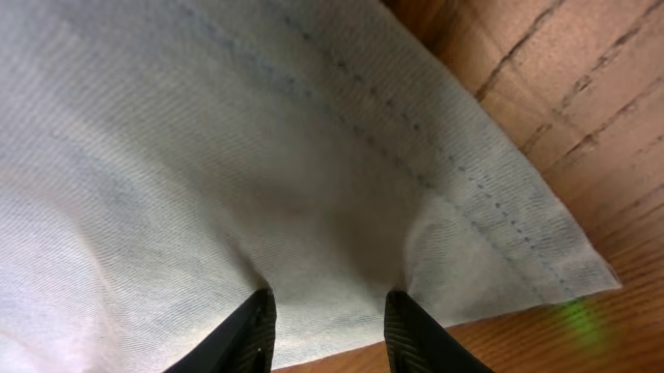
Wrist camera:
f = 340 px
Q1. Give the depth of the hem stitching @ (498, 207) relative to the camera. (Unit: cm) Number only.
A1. 7.0

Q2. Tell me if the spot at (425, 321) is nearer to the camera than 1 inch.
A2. Nope

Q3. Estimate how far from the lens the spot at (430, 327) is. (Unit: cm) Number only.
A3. 6.8

